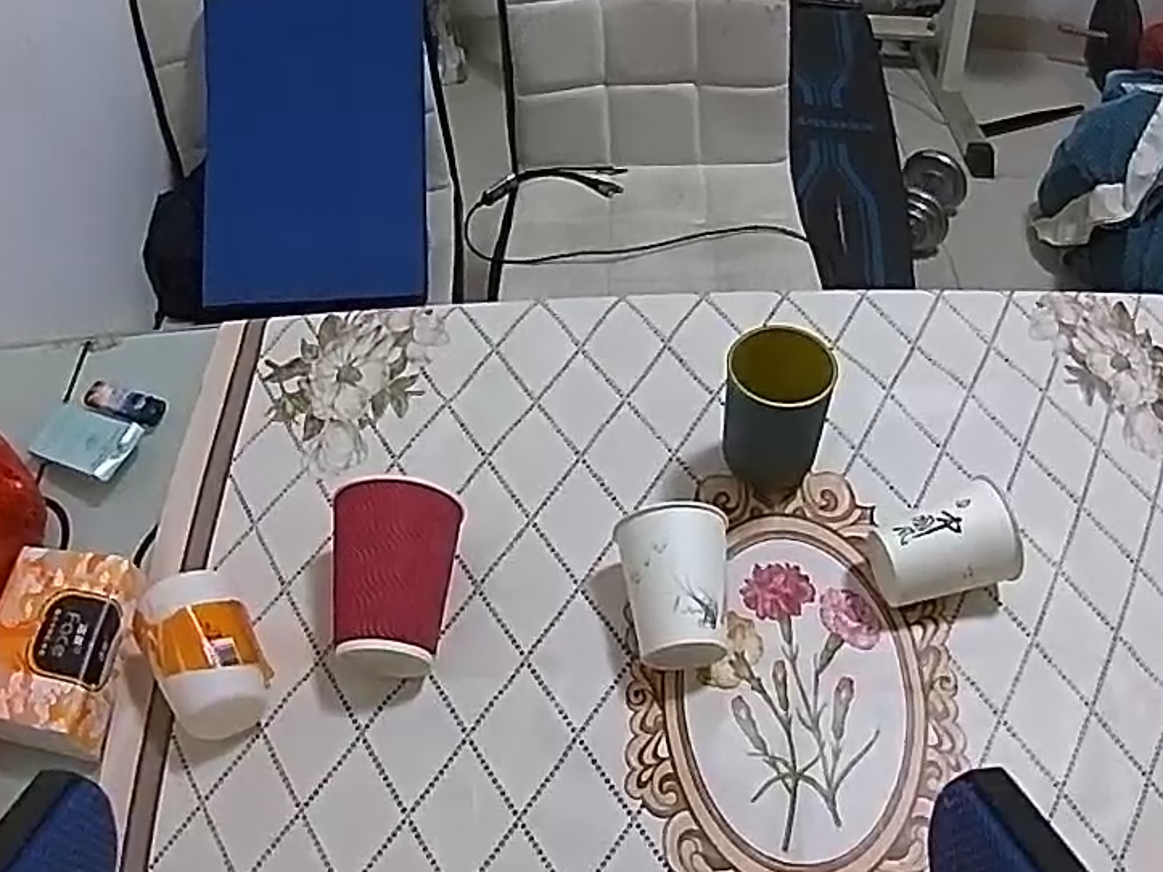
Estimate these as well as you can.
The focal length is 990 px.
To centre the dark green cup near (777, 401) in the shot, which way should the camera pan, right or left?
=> right
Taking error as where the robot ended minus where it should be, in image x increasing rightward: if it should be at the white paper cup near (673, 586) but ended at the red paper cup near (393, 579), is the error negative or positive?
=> negative
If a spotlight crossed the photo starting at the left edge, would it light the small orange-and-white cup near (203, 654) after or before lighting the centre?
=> before
